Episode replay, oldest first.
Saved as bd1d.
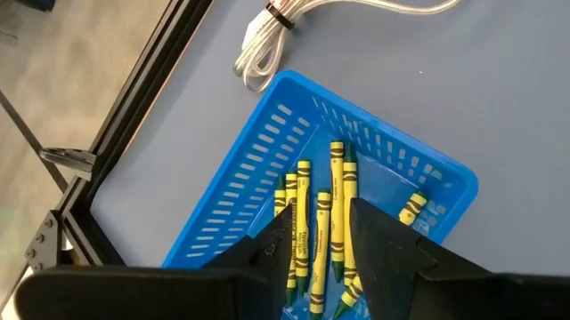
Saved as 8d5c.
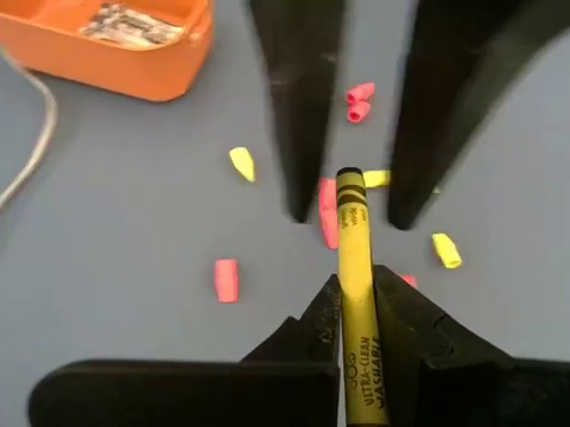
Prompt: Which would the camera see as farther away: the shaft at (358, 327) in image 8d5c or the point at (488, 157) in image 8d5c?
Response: point at (488, 157) in image 8d5c

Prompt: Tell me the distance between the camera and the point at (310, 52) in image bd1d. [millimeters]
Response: 214

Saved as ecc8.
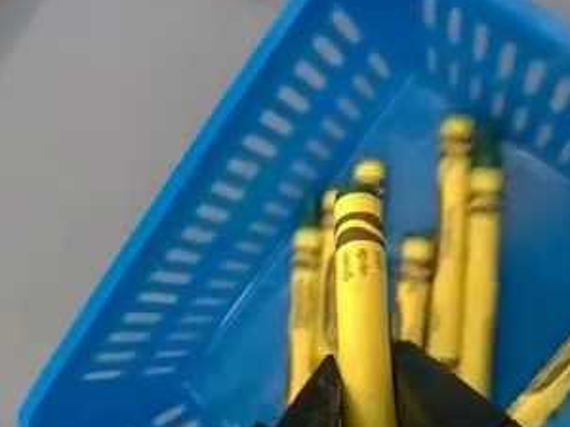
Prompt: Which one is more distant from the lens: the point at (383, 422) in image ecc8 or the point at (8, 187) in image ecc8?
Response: point at (8, 187) in image ecc8

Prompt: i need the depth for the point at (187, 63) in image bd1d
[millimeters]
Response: 261

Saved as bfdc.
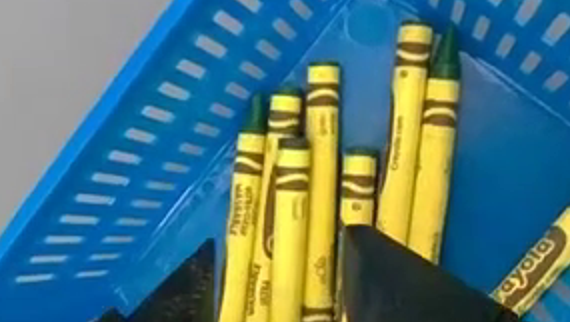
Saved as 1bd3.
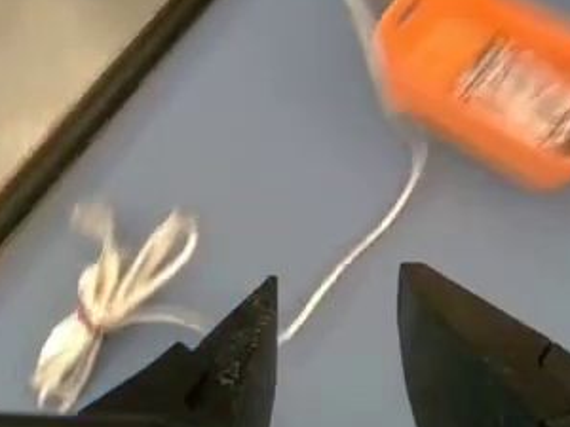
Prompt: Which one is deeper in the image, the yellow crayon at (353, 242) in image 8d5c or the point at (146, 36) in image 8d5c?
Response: point at (146, 36) in image 8d5c

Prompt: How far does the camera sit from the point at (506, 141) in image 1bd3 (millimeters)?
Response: 345

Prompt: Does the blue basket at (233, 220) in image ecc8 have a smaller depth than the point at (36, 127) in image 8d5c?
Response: yes

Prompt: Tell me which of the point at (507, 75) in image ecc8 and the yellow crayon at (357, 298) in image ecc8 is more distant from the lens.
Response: point at (507, 75) in image ecc8

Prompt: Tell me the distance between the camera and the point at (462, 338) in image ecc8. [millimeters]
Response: 164

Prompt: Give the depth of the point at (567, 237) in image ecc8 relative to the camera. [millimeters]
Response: 164

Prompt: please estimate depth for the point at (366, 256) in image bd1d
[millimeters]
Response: 85

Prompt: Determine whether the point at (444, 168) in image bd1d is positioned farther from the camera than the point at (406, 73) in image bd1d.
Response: no

